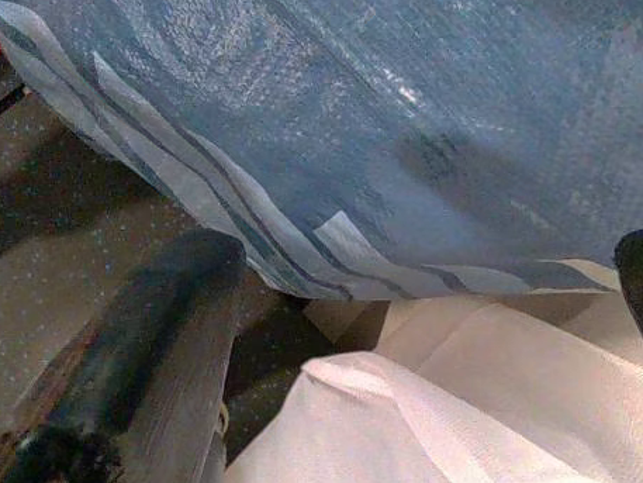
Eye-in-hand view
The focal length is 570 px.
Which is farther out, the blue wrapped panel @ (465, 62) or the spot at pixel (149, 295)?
The blue wrapped panel @ (465, 62).
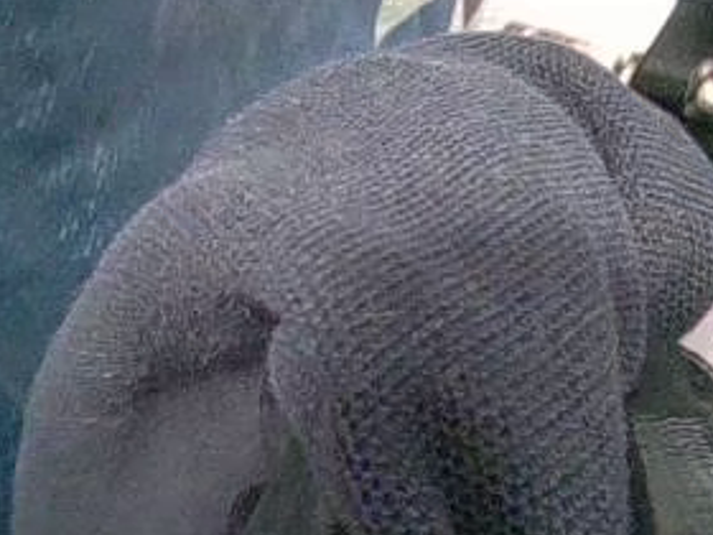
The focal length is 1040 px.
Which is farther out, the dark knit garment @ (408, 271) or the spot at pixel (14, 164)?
The spot at pixel (14, 164).
